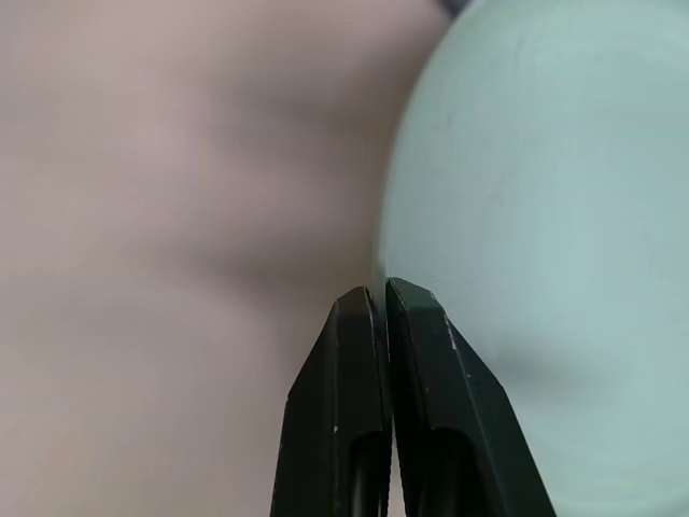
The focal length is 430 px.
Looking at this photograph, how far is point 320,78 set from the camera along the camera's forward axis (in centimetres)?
14.4

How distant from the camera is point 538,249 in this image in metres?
0.122

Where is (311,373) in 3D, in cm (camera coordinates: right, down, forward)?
(-0.5, 1.8, 6.8)

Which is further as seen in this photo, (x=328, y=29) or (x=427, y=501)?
(x=328, y=29)

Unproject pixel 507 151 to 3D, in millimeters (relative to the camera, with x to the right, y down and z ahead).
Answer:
(48, -31, 123)

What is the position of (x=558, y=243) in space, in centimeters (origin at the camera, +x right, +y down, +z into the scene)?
(6.4, -0.4, 12.4)

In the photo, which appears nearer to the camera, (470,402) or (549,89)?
(470,402)

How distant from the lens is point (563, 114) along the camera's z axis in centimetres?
13.0

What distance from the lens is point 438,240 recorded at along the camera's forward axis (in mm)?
112

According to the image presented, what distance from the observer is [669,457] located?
0.136m

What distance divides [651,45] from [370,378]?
15.8 cm

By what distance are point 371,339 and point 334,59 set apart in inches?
4.37

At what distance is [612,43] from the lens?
0.452 feet

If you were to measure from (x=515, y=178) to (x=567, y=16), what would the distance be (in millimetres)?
56

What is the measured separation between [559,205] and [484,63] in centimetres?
4.7

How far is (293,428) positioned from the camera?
61 mm

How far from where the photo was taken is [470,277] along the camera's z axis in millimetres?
115

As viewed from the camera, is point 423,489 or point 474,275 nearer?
point 423,489

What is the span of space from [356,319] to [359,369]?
11mm

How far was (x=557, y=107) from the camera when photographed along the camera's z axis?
5.10 inches
